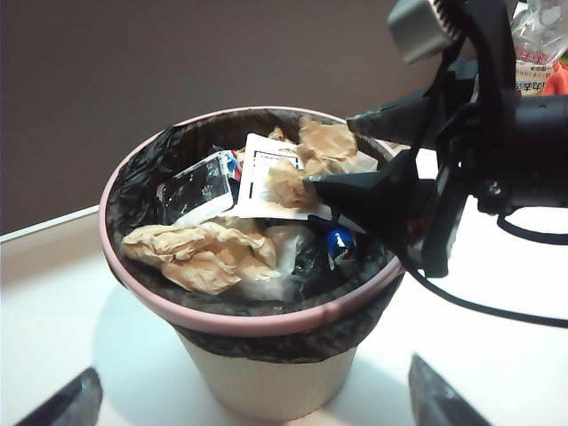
Distance between point <531, 108> and point <36, 57> please
Measure in cm.
Approx. 53.3 centimeters
How far is it from point <147, 314> over to point <375, 213>? Measure in cm.
Approx. 42.5 centimeters
What's the z-distance of point <42, 215> from the camera? Measure in cm.
Approx. 63.4 centimeters
Where along the depth axis is point <531, 108>, counting from the camera? Measure in cm.
Approx. 19.6 centimeters
Estimate how far from the lens point <240, 17> is. Measure in cm.
Approx. 57.9 centimeters
